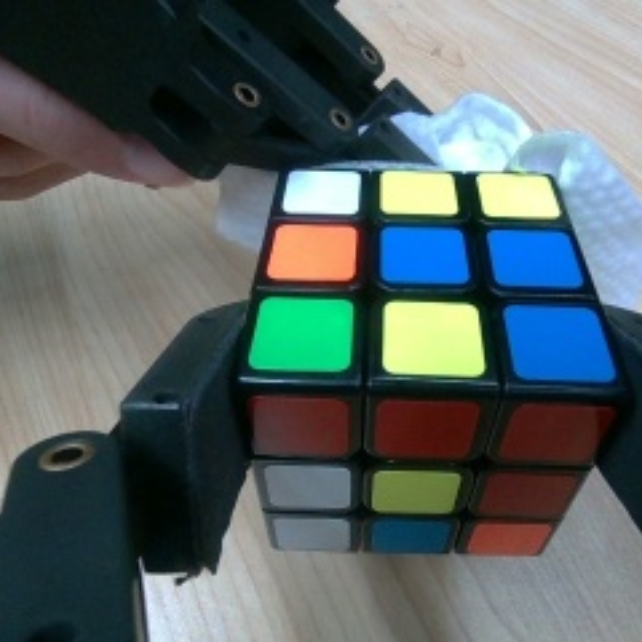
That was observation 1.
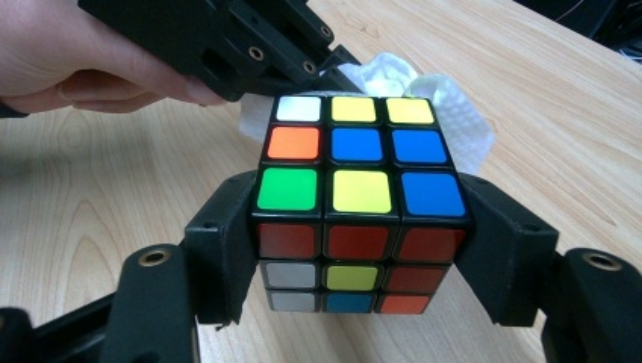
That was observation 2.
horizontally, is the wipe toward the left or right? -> right
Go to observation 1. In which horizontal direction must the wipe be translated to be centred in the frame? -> left
